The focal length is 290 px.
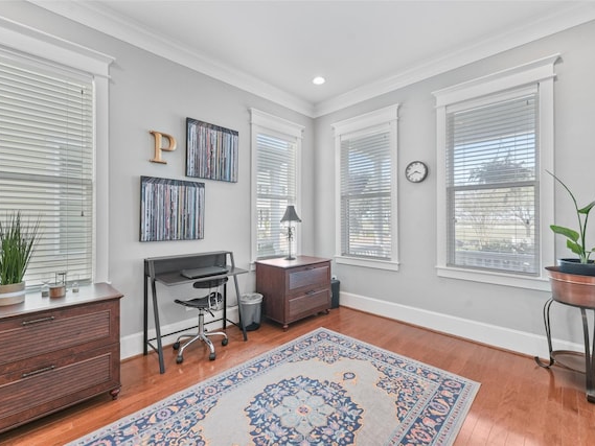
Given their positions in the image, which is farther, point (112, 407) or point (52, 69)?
point (52, 69)

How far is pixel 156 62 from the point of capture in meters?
2.78

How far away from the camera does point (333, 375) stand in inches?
88.6

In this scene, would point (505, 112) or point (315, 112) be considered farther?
point (315, 112)

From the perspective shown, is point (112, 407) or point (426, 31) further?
point (426, 31)

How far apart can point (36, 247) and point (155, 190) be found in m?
0.94

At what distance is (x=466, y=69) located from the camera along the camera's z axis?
9.52ft

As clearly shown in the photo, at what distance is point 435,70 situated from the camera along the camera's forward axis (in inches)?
122

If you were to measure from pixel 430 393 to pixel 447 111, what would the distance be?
2.67 m

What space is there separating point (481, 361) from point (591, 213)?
150cm

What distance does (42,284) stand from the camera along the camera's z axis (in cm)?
222

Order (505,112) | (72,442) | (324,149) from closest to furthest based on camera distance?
(72,442)
(505,112)
(324,149)

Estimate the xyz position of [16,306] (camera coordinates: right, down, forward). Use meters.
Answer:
(-1.66, 0.49, 1.77)

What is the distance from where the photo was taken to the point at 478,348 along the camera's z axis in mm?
2710

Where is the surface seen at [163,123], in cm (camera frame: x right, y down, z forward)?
(-128, -95, 283)

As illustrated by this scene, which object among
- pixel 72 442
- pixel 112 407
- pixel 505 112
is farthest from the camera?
pixel 505 112

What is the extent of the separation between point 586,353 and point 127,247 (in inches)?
143

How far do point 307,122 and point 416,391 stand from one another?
11.7 feet

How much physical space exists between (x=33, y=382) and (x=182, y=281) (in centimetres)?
105

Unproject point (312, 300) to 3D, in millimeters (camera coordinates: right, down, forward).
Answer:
(181, 930, 3495)

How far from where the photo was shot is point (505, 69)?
2.64 meters

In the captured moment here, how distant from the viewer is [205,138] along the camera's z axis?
3.09 meters

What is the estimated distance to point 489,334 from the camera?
9.05 ft
